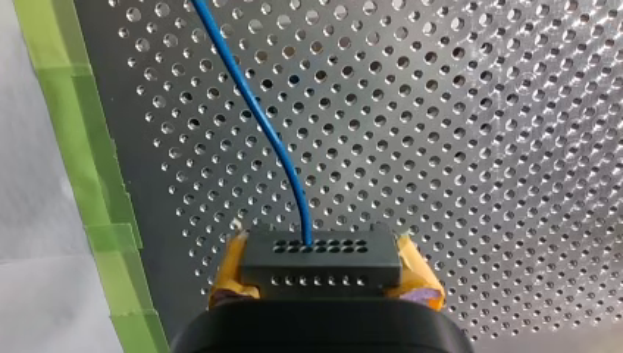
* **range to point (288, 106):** 0.332 m
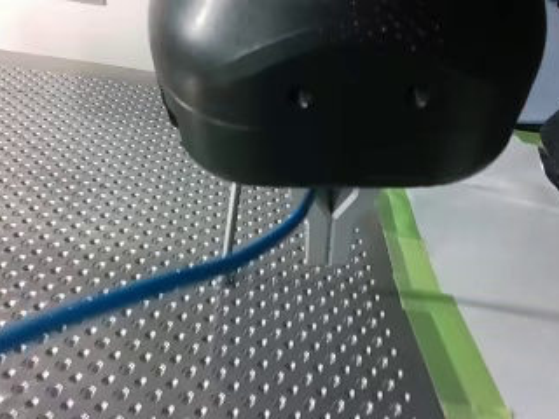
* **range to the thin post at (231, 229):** 0.411 m
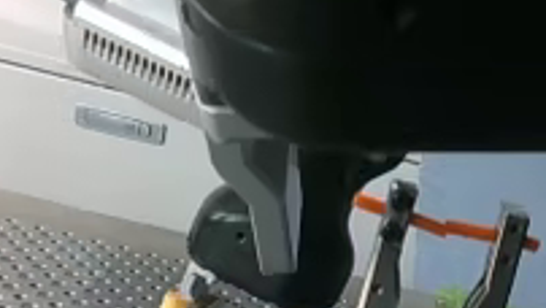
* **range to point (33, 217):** 0.628 m
